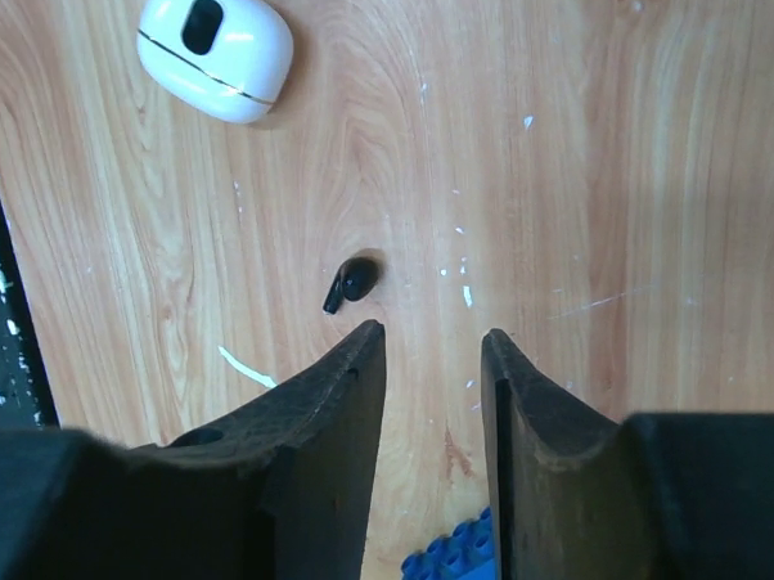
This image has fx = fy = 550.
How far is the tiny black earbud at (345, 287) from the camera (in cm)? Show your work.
True size ≈ 3.0 cm
Opposite edges: (324, 309), (373, 260)
Size in the image = √((373 - 324)² + (309 - 260)²) = 69 px
Distance from the camera = focal length · true size / size in the image = 550 · 3.0 / 69 = 23.9 cm
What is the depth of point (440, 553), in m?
0.241
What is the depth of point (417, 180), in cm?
21.2
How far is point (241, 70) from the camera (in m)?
0.189
